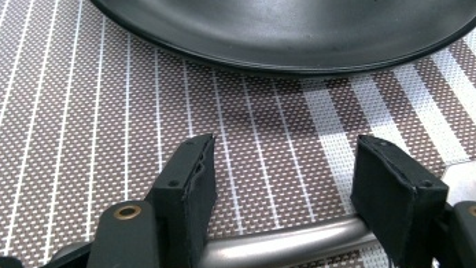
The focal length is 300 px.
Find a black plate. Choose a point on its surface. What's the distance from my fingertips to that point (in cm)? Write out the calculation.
Where the fingertips would meet: pixel (283, 160), depth ≈ 11.4 cm
Black plate: pixel (309, 26), depth ≈ 14.2 cm
Ahead = object depth − fingertip depth = 14.2 − 11.4 = 2.8 cm
Right of the fingertips ≈ 1.5 cm
Down from the fingertips ≈ -6.2 cm
Total distance = √(ahead² + right² + down²) = √(2.8² + 1.5² + (-6.2)²) = 7.0 cm
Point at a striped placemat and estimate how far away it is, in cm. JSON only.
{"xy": [88, 103], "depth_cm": 12.7}
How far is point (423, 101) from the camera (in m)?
0.131
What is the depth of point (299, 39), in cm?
13.6
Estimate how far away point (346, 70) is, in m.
0.102
